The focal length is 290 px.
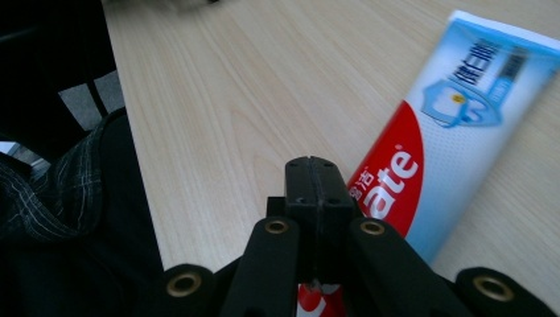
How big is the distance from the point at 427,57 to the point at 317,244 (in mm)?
144

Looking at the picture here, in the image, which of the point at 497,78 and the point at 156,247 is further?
the point at 156,247

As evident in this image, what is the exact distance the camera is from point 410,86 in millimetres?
161

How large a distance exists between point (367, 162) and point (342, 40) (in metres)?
0.100

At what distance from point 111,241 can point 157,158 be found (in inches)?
4.71

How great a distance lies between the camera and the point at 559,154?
4.92 inches

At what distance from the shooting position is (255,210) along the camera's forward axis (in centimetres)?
14.8

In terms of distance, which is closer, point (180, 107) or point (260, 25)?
point (180, 107)

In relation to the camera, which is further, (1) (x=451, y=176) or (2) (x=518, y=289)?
(1) (x=451, y=176)

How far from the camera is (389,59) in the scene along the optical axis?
0.173 meters

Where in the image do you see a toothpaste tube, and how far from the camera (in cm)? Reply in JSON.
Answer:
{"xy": [484, 70], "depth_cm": 13.4}

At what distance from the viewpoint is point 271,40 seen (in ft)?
0.686

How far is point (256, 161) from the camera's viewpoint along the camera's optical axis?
16.2 cm

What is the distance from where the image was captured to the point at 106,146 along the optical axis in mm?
271

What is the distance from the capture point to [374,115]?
0.158 metres

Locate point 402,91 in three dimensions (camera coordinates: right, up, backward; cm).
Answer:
(6.9, 3.7, -16.0)

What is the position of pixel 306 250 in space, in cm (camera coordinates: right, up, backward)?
(0.7, -2.5, -7.8)

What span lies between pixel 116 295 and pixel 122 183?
0.309ft
